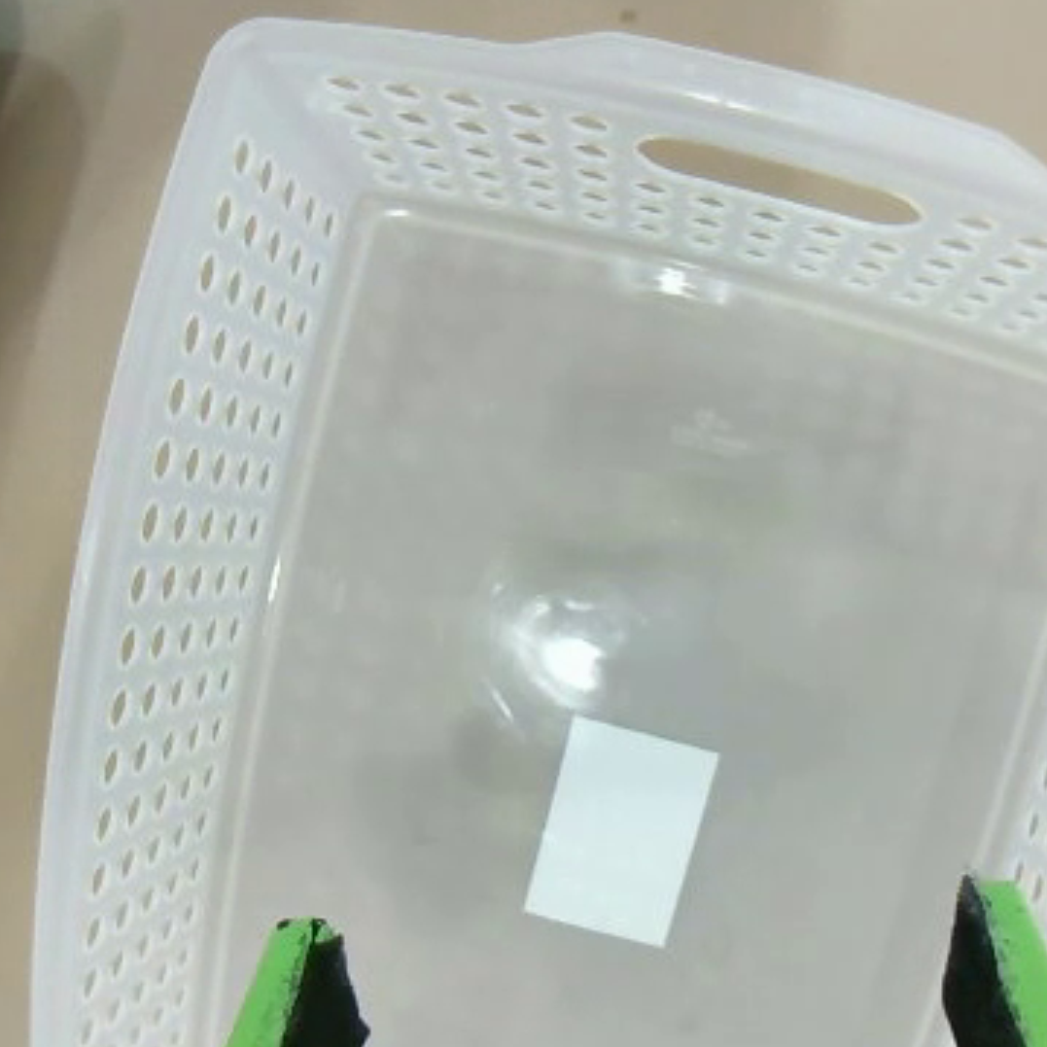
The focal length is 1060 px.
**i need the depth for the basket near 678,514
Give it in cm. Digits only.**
24.4

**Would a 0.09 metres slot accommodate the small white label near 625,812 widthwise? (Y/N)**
Y.

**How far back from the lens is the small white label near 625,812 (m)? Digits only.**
0.254

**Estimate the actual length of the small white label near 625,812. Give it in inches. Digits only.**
2.0

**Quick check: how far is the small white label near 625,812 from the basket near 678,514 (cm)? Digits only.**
7.2

